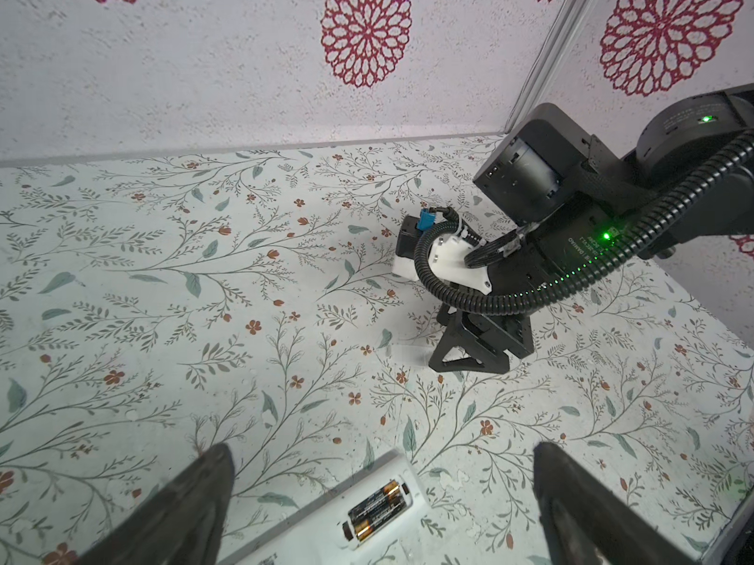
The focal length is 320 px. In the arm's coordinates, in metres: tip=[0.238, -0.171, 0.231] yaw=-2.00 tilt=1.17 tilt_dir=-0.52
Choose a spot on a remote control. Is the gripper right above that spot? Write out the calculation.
Remote control: pixel (304, 543)
Spot straight below the gripper: (326, 524)
Offset right in the image ~ -0.016 m
Offset up in the image ~ -0.011 m
Image right, in the arm's axes = (cos(yaw), sin(yaw)) = (cos(-2.00), sin(-2.00)) = (-0.416, -0.909)
Image up, in the arm's axes = (-sin(yaw), cos(yaw)) = (0.909, -0.416)
Move = offset right * image right + offset up * image up = -0.016 * (-0.416, -0.909) + (-0.011) * (0.909, -0.416) = (-0.003, 0.019) m
Target = tip + move = (0.238, -0.171) + (-0.003, 0.019) = (0.235, -0.152) m
Distance to move = sqrt((-0.003)**2 + 0.019**2) = 0.019 m
Lined up (within 0.02 m)? 0.019 < 0.02, so yes
